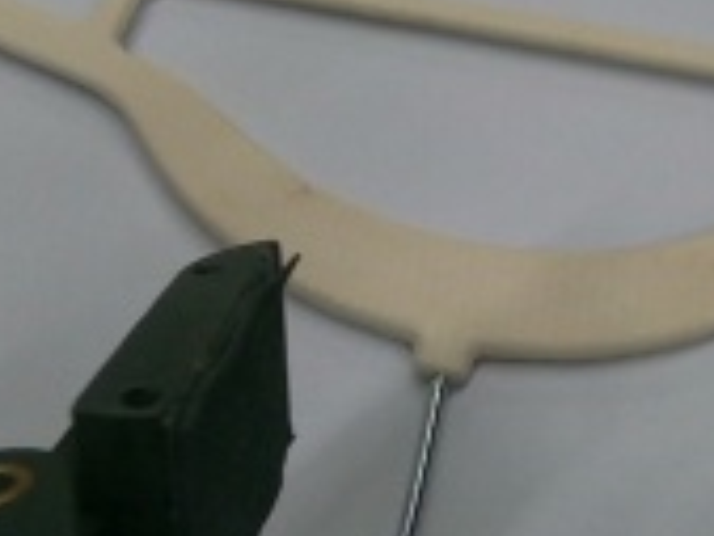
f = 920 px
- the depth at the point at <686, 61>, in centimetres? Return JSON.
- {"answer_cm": 17.0}
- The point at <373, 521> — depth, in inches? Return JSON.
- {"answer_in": 5.2}
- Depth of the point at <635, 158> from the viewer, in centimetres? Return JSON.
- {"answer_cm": 16.0}
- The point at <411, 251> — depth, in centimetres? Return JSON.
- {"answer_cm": 15.1}
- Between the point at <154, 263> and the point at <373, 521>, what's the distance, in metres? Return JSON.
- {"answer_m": 0.055}
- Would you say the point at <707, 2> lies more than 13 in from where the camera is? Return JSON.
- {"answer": false}
